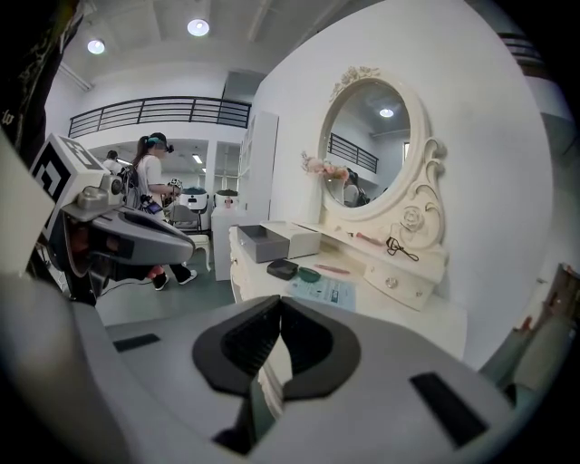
In this image, is point <344, 234> over 68 centimetres away from the camera? Write 1 for yes and 0 for no.
0
In this image, is point <295, 149> over 200 centimetres away from the camera? Write 1 for yes and 0 for no.
0
In this image, is point <227, 262> over 85 centimetres away from the camera? Write 1 for yes and 0 for no.
1
In this image, is point <338, 288> over 22 centimetres away from the camera? Write 1 for yes and 0 for no.
1
In this image, is point <246, 160> over 400 centimetres away from the camera? Write 1 for yes and 0 for no.
0
